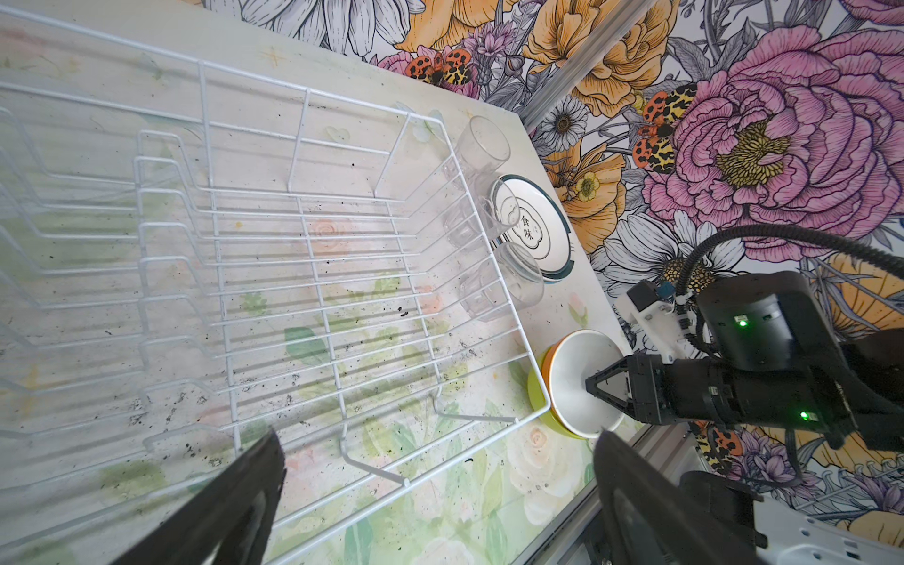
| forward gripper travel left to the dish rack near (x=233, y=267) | 0.220 m |
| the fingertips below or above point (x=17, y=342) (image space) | below |
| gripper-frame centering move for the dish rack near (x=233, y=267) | left by 0.198 m, down by 0.047 m |
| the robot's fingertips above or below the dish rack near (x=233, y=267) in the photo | below |
